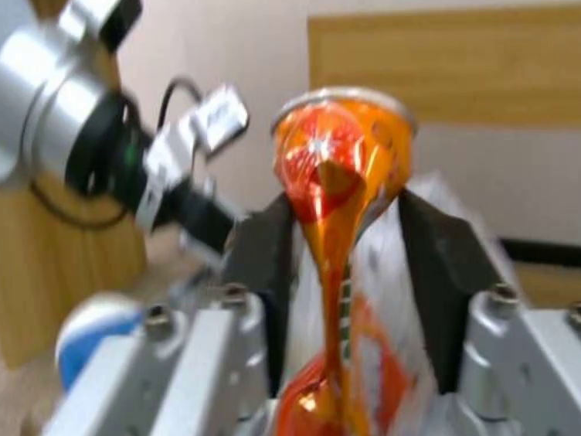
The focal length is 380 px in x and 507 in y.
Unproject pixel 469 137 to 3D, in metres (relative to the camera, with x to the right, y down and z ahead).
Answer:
(0.470, -0.160, 0.953)

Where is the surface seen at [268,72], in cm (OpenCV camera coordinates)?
(-6.3, -32.2, 111.6)

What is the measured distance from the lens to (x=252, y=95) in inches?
45.40

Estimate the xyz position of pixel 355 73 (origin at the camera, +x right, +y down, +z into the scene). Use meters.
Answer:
(0.075, -0.123, 0.424)

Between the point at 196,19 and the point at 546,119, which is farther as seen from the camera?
the point at 196,19

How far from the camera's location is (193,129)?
10.62 inches

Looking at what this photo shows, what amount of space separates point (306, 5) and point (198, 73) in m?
0.39

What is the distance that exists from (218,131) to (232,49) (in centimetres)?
93.3

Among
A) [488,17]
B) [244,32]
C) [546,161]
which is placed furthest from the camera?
[244,32]

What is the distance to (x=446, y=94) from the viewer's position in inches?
15.54

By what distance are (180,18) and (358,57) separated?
3.004 ft

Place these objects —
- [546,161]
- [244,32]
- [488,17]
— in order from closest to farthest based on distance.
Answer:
[488,17] < [546,161] < [244,32]

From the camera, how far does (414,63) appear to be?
399mm

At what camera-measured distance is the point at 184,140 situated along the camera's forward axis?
0.27 meters

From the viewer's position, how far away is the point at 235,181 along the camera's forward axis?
126.2 cm

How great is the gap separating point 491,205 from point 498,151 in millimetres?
113

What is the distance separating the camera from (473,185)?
0.99m

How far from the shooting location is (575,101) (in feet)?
1.16

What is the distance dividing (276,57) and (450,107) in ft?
2.54

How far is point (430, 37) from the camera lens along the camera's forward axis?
15.27 inches

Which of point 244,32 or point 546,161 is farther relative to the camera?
point 244,32

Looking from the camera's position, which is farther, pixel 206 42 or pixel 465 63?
pixel 206 42
